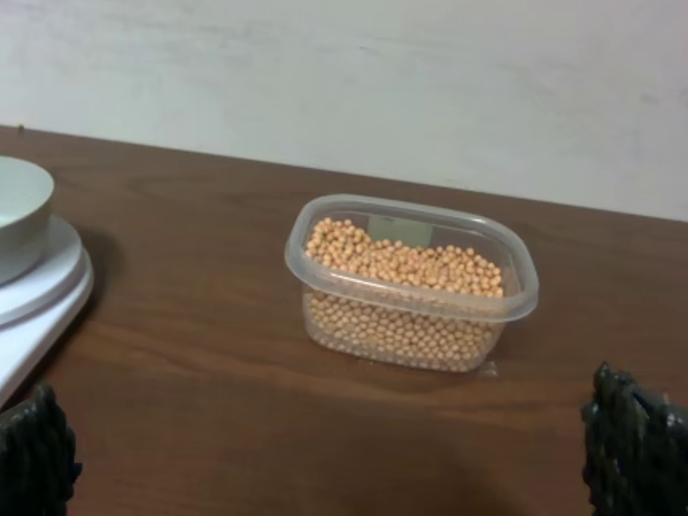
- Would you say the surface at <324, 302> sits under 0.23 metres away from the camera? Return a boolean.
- False
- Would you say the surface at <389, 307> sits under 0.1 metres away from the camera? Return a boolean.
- False
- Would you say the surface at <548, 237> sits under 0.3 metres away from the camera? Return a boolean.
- False
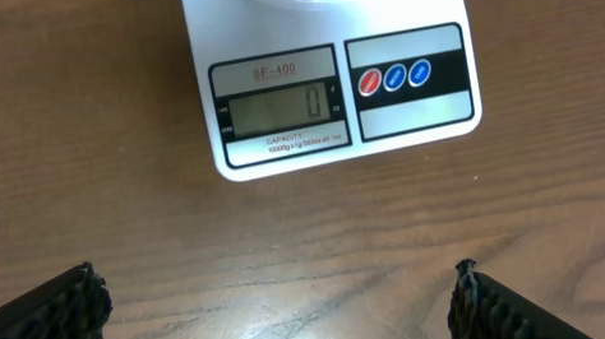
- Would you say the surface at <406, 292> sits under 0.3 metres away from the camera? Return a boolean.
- True
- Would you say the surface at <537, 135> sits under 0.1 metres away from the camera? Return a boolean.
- False
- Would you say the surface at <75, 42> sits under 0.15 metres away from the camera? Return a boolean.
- False
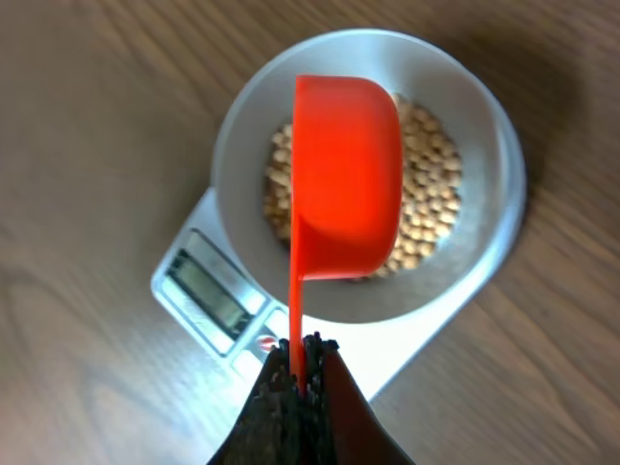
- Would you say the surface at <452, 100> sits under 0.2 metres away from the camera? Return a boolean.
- True
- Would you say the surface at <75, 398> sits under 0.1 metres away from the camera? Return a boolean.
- False
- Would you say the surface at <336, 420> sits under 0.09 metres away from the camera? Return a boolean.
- True
